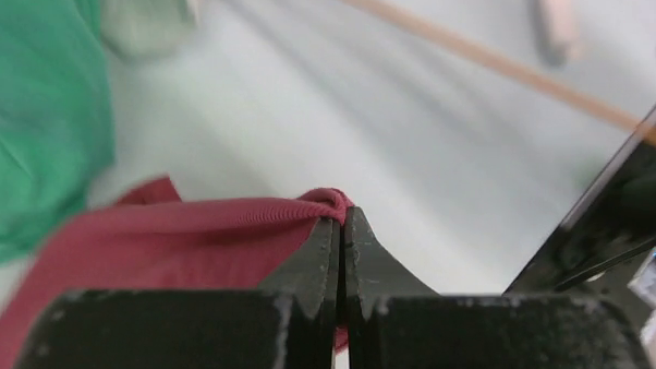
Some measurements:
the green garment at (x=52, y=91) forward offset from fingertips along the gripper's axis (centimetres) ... 8.4
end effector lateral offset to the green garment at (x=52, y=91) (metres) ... left: 0.147
